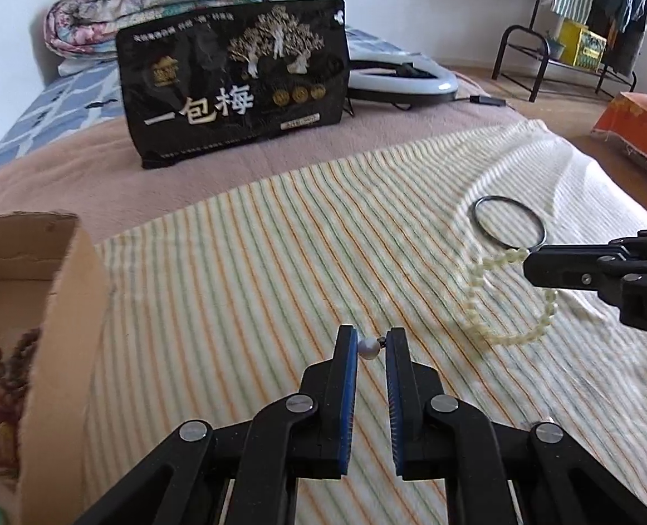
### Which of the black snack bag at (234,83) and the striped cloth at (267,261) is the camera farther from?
black snack bag

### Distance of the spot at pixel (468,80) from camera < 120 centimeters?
yes

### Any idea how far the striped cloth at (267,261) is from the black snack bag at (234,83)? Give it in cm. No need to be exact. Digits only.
19

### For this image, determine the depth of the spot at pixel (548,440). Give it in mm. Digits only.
57

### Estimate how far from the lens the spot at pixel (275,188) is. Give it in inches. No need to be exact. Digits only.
11

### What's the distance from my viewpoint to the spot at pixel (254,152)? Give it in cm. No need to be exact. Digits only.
33

